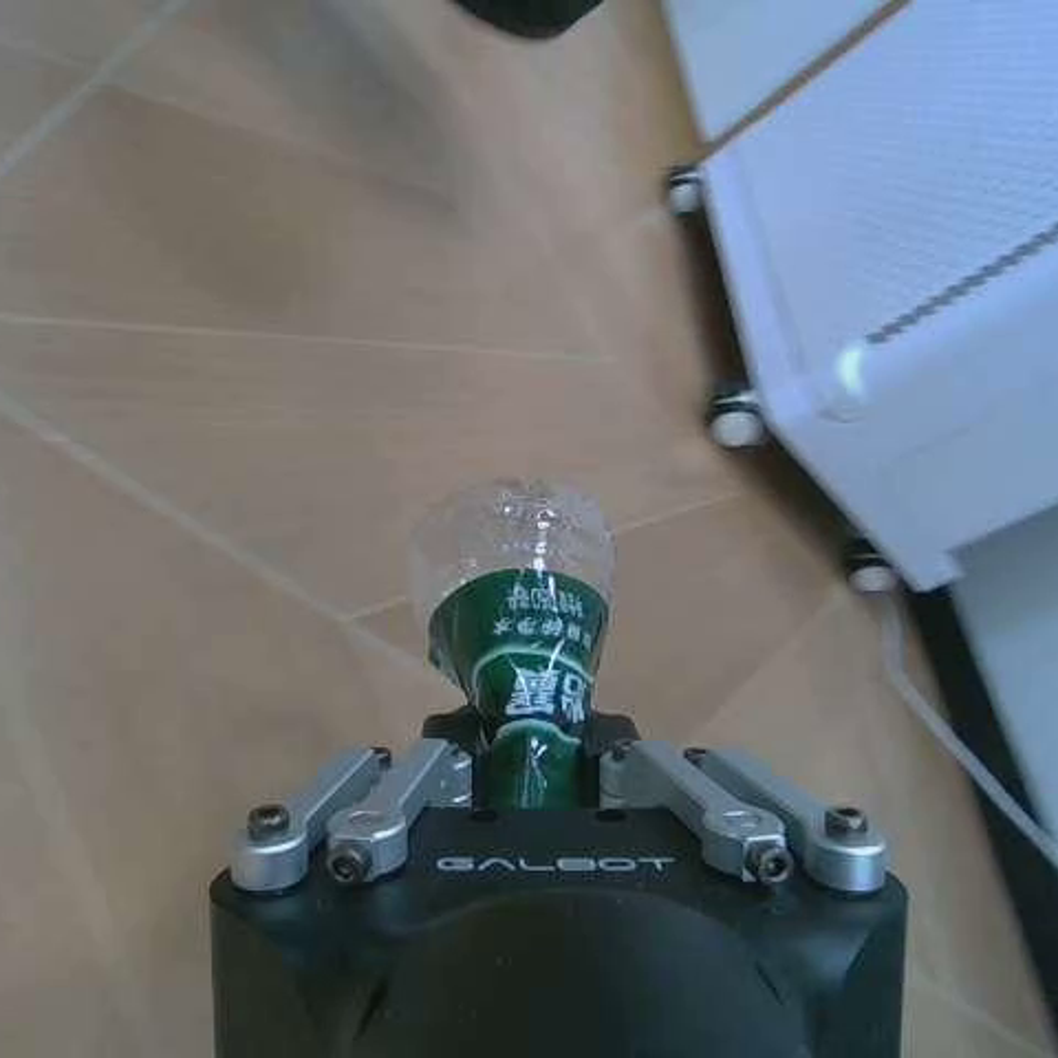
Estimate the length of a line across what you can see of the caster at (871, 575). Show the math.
Real size ≈ 6.7 cm
Endpoints: (845, 548), (888, 592)
Size in pixels = sqrt((888 - 845)^2 + (592 - 548)^2) = 62 px
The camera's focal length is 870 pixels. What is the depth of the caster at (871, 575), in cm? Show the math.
Distance = focal length * real size / size in pixels = 870 * 6.7 / 62 = 94.0 cm
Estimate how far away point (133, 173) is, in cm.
39.8
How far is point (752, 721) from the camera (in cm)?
62.5
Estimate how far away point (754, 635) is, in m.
0.70
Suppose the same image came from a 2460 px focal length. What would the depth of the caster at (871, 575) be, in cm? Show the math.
Distance = focal length * real size / size in pixels = 2460 * 6.7 / 62 = 265.8 cm
